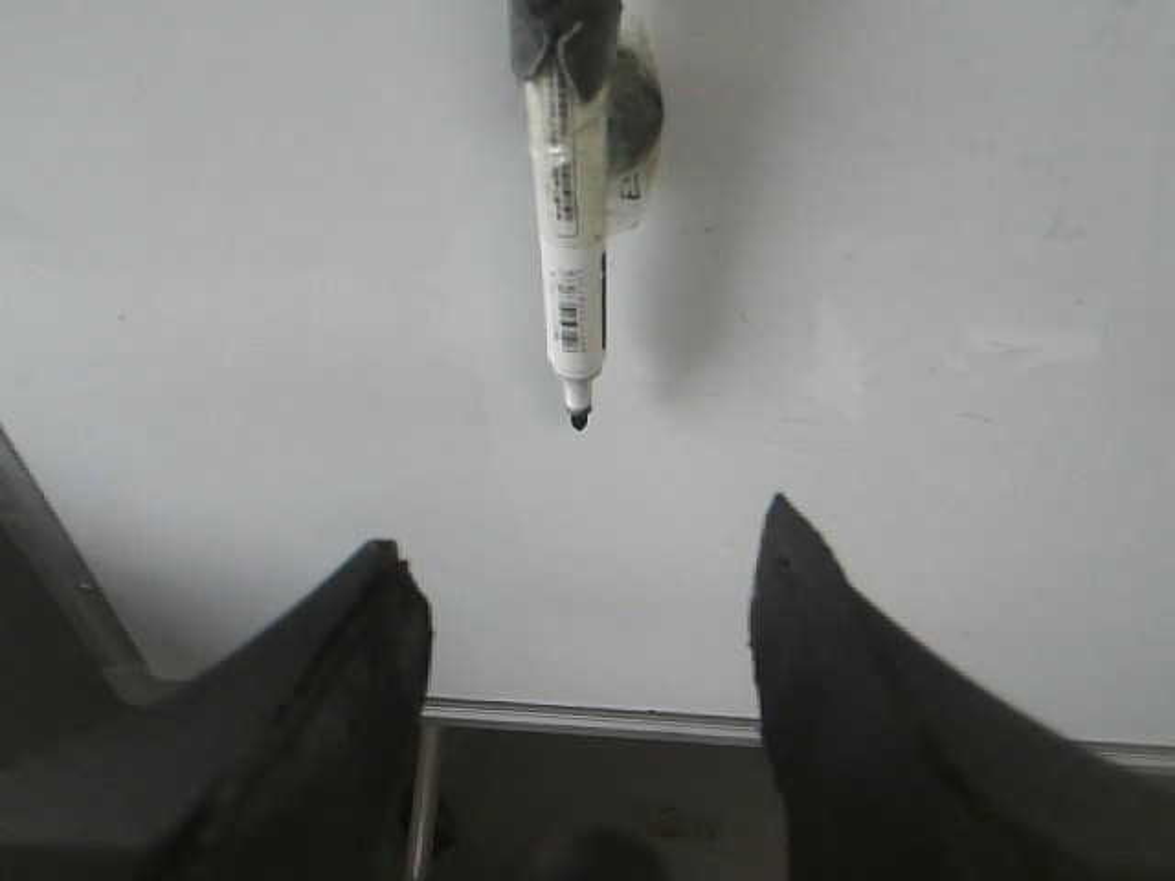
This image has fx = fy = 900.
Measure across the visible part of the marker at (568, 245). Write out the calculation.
Real size ≈ 1.3 cm
Edge pixels: (540, 245), (604, 245)
Size in pixels = 604 − 540 = 64 px
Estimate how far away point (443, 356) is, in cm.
24.2
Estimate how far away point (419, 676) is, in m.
0.10
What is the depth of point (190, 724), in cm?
6.9
